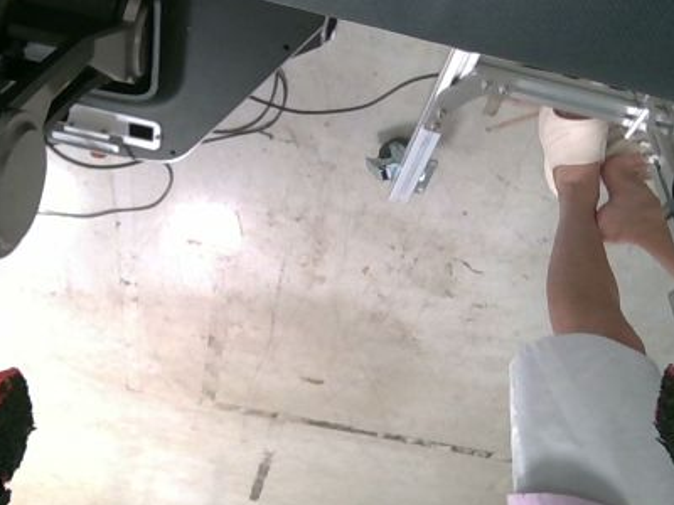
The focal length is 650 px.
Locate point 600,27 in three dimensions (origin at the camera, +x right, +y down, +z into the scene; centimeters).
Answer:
(7.5, -6.4, 18.8)

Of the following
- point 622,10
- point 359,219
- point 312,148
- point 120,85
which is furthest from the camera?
point 359,219

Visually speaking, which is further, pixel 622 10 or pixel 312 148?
pixel 312 148

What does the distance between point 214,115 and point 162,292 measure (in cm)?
107.0

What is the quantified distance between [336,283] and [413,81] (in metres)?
0.666

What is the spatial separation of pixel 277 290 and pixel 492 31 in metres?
1.651

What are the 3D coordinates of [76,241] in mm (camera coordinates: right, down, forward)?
(-711, -30, 1727)

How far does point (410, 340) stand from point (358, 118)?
81.6 centimetres

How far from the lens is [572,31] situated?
190 millimetres

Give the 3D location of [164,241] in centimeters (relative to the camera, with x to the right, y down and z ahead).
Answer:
(-45.9, -2.9, 170.0)

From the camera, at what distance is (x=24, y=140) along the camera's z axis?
48.9 centimetres

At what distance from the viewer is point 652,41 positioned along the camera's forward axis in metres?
0.190

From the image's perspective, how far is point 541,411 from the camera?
0.800 m

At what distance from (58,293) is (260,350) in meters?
0.647

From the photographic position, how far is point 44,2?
2.395 feet

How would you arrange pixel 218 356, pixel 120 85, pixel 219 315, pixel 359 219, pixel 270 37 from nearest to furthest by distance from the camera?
pixel 270 37 < pixel 120 85 < pixel 359 219 < pixel 219 315 < pixel 218 356

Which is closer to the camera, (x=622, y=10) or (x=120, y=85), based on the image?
(x=622, y=10)

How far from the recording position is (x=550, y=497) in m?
0.708

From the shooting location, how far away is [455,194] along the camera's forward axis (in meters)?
1.500

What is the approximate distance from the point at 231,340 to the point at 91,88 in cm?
138.5

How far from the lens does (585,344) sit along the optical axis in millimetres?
806

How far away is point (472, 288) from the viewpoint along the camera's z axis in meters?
1.747

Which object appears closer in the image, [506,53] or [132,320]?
[506,53]
